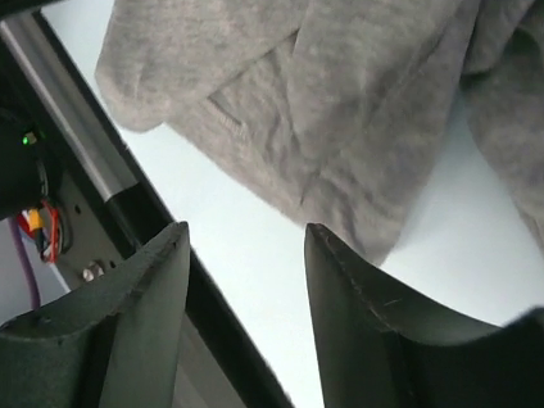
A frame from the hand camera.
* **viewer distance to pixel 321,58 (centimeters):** 16
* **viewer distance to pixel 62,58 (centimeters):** 27
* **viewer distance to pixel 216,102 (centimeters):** 20
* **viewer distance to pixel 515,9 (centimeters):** 12
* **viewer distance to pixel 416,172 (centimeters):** 16
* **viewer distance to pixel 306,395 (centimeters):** 26
